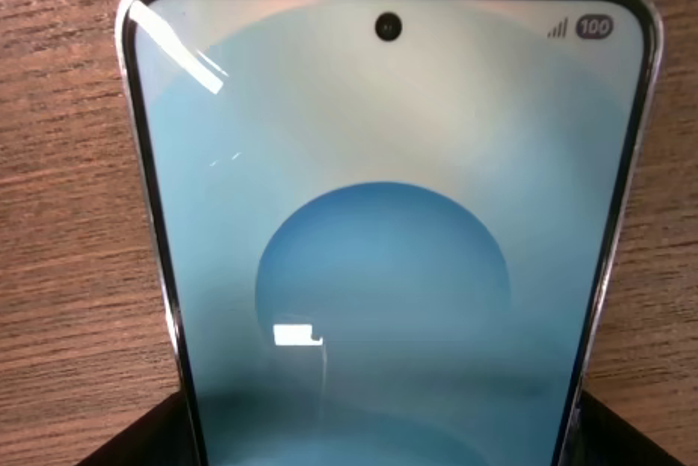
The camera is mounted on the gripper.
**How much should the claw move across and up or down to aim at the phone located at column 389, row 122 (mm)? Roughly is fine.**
2 mm right, then 58 mm up.

